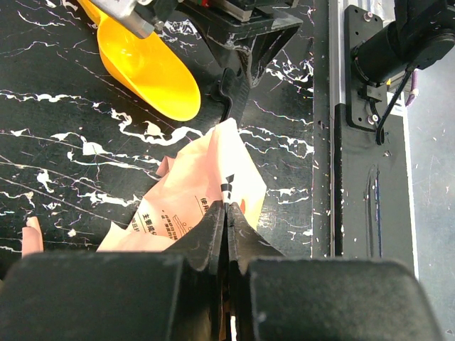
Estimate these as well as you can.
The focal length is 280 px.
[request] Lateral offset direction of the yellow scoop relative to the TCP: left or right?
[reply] Left
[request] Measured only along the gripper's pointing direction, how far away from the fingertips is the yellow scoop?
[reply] 18.6 centimetres
